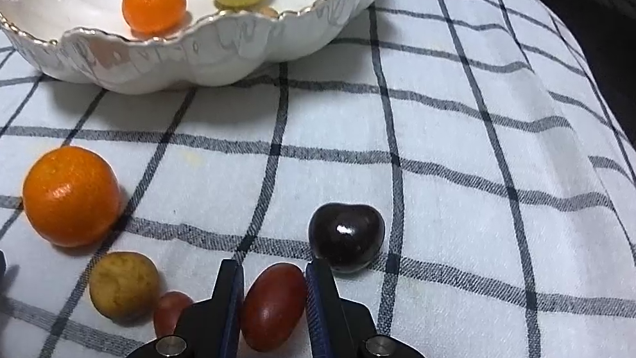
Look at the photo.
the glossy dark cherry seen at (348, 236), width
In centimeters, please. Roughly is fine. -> 3 cm.
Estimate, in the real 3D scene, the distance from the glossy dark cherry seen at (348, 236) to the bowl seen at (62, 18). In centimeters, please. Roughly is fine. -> 27 cm.
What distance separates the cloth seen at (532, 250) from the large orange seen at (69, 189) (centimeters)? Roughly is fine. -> 20 cm.
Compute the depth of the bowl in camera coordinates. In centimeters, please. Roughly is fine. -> 27 cm.
